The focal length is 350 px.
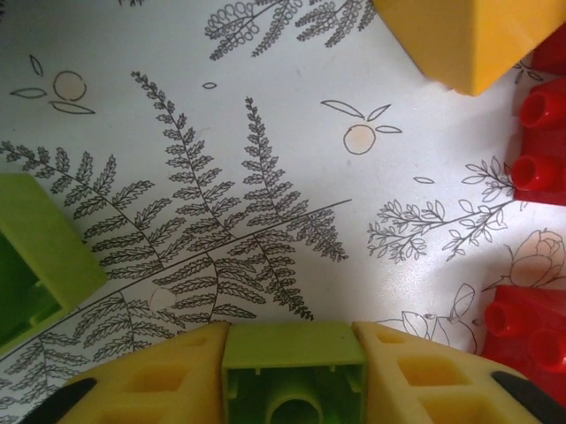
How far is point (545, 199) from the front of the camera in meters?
0.09

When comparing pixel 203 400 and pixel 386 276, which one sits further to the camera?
pixel 386 276

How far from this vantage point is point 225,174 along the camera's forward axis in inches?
3.51

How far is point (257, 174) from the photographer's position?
0.295ft

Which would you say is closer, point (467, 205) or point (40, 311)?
point (40, 311)

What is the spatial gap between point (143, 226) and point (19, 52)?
0.05 m

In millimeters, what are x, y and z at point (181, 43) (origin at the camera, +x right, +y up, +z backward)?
(-26, 42, -84)

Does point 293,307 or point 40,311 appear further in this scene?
point 293,307

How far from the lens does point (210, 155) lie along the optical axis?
0.09m

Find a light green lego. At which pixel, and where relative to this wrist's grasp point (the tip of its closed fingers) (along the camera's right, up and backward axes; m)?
(294, 375), offset (0.000, -0.005, 0.012)

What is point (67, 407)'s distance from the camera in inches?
2.20

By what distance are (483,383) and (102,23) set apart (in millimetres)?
112

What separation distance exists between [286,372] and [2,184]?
75mm

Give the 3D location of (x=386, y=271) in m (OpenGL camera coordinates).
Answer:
(0.028, -0.017, -0.097)

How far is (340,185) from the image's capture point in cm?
9.2

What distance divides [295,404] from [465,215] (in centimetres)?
6.8

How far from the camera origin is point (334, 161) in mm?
91

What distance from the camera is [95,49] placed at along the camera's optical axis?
0.08 m
